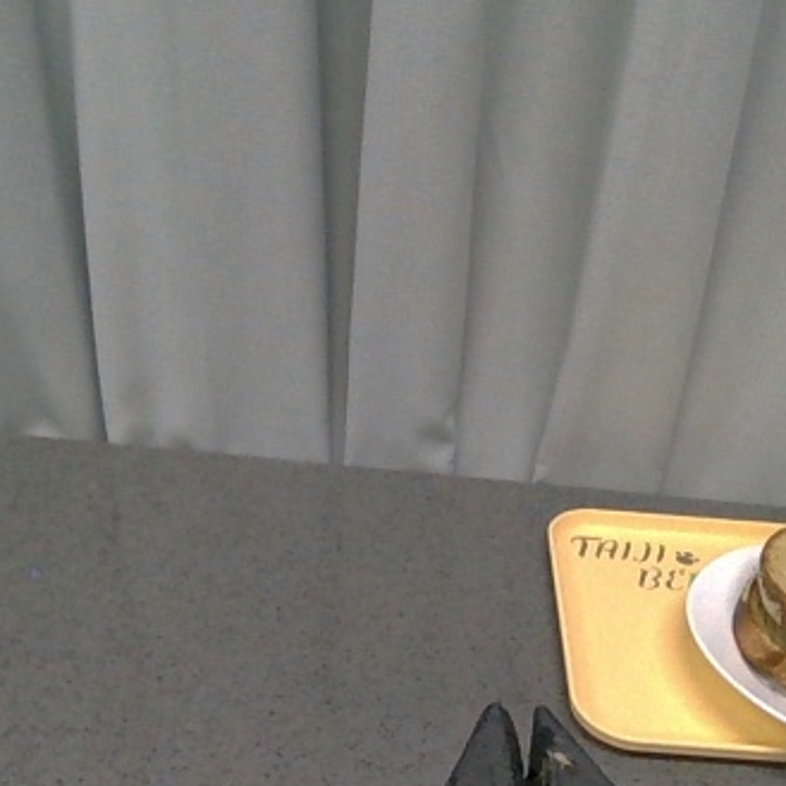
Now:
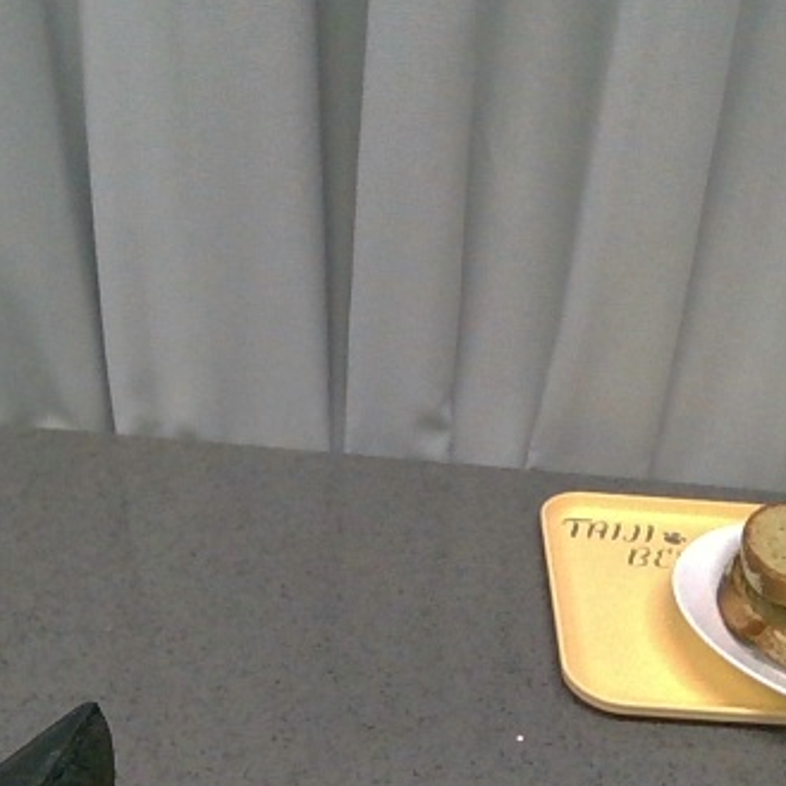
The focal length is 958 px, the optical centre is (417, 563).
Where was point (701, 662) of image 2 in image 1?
[716, 696]
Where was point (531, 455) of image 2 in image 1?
[538, 468]
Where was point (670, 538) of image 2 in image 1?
[682, 558]
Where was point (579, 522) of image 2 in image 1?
[588, 540]
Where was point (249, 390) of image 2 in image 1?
[246, 399]
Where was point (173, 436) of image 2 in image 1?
[166, 445]
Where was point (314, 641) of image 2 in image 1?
[310, 668]
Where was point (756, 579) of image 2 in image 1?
[775, 608]
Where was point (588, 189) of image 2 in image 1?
[601, 195]
